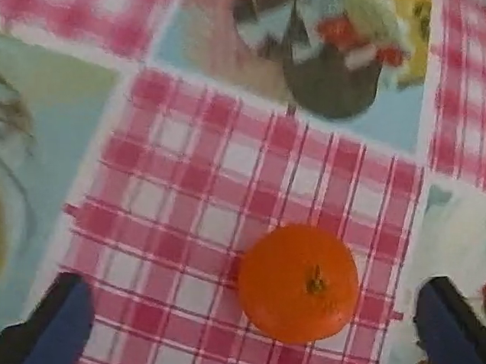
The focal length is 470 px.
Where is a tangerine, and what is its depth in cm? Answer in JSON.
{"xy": [299, 288], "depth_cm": 13.3}
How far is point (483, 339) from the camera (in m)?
0.078
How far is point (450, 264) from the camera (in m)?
0.177
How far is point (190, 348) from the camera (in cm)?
14.8
